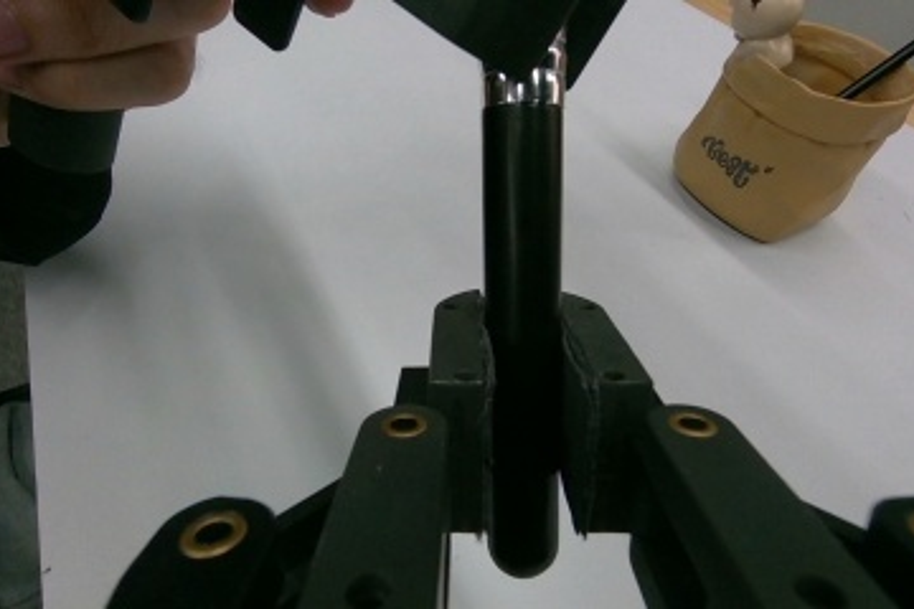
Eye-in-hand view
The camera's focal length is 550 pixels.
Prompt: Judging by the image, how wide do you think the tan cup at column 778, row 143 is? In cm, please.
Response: approximately 7.5 centimeters

